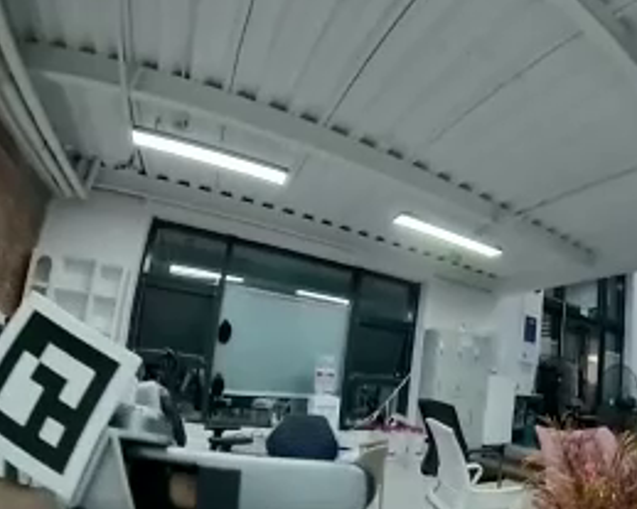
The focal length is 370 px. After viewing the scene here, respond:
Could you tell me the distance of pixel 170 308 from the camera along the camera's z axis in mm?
4568

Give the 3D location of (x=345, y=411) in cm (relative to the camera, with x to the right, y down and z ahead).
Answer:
(23.0, 187.0, 437.4)

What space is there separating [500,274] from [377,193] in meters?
2.108

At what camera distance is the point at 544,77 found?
1.813 meters

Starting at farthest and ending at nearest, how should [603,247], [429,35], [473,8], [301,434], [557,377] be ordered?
[557,377]
[603,247]
[301,434]
[429,35]
[473,8]

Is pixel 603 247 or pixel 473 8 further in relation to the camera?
pixel 603 247

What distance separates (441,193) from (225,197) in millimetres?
2494

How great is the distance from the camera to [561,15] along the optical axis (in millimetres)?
1454

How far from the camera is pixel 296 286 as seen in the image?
4774mm

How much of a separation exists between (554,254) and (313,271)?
9.453 ft

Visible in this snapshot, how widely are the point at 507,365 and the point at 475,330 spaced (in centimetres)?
63.1

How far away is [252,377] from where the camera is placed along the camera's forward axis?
442.9cm

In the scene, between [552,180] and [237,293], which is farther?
[237,293]

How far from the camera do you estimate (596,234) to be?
3052 mm

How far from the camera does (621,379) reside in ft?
10.950

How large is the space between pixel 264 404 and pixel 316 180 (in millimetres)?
2530

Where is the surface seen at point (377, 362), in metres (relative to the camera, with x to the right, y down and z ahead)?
(0.678, 1.332, 4.579)

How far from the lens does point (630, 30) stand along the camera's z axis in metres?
1.311

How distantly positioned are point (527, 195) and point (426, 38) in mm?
1691

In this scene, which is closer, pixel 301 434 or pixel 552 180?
pixel 301 434

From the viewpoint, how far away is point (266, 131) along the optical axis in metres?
2.824

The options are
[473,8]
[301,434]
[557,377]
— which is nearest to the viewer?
[473,8]

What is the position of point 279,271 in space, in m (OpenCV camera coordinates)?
(-0.468, 0.201, 4.803)
